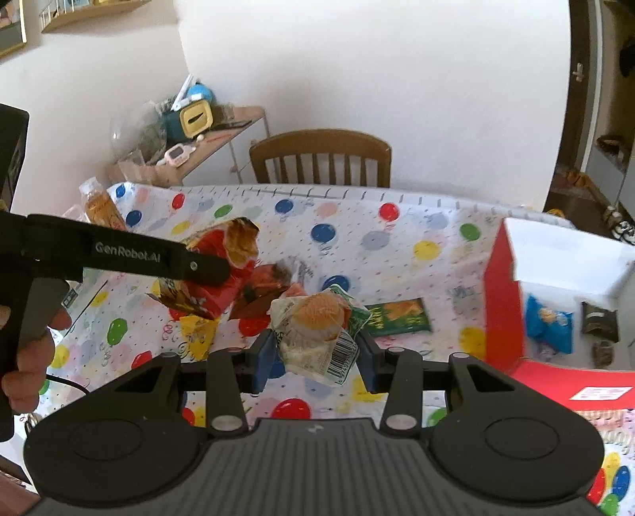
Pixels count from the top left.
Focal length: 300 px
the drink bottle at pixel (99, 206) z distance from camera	47.6 cm
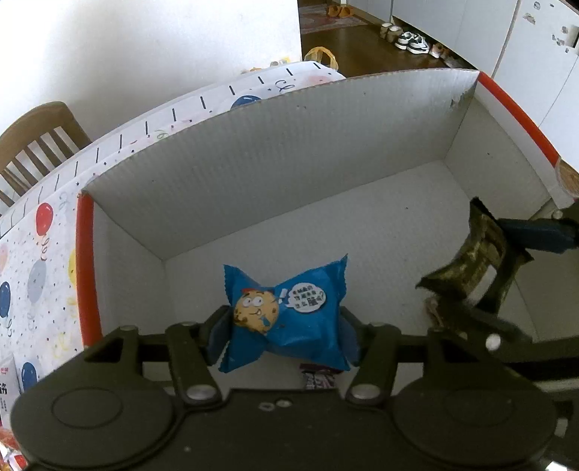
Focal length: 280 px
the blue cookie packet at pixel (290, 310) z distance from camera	13.7 cm
